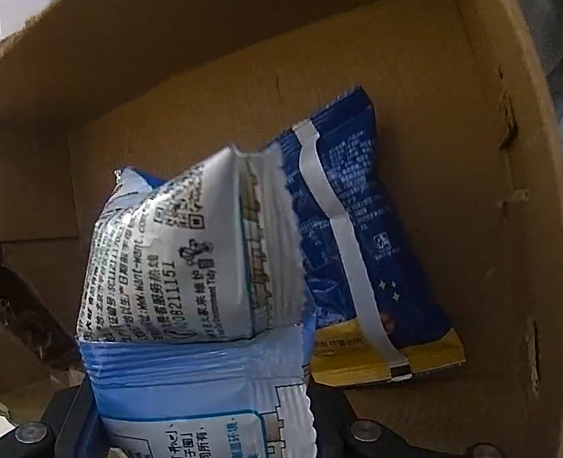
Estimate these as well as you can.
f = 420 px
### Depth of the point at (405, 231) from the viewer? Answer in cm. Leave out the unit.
17.8

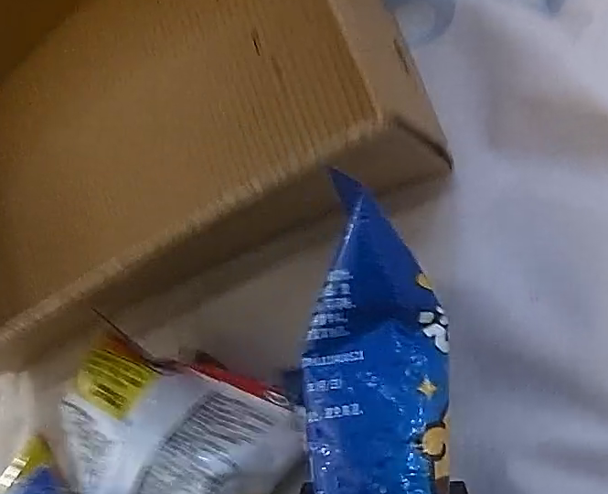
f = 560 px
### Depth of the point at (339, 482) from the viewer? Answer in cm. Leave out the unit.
9.4

